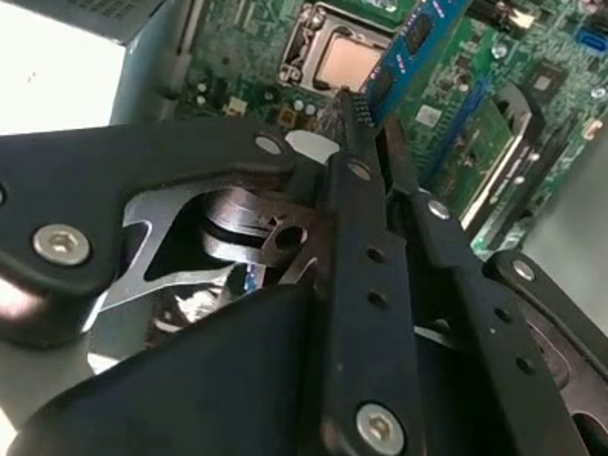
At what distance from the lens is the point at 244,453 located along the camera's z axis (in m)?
0.067

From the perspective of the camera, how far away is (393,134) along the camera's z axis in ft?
0.503

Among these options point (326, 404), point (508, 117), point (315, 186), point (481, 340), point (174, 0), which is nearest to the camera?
point (326, 404)

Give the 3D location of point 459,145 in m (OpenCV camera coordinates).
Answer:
(0.089, -0.048, 0.344)

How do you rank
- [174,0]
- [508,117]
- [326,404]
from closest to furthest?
[326,404], [174,0], [508,117]

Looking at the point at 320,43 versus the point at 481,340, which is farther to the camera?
the point at 320,43

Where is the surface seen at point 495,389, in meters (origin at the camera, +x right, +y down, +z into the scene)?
(0.025, 0.021, 0.081)

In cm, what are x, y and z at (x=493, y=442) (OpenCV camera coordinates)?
(2.4, 2.7, 7.8)

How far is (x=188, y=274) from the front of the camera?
11.1 cm

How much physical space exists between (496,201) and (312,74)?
12.5cm

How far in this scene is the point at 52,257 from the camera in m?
0.074

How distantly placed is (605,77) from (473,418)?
0.320 meters

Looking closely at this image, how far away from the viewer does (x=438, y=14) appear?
0.156 metres

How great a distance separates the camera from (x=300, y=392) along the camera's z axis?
0.251 ft

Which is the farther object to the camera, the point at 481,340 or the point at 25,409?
the point at 481,340

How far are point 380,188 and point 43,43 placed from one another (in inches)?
5.53

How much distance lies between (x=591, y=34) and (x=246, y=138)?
0.277m

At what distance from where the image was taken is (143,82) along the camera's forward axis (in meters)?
0.270

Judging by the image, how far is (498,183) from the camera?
305 millimetres

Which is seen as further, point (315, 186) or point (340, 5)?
point (340, 5)

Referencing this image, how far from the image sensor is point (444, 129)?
14.47 inches

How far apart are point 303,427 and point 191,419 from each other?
0.012 metres
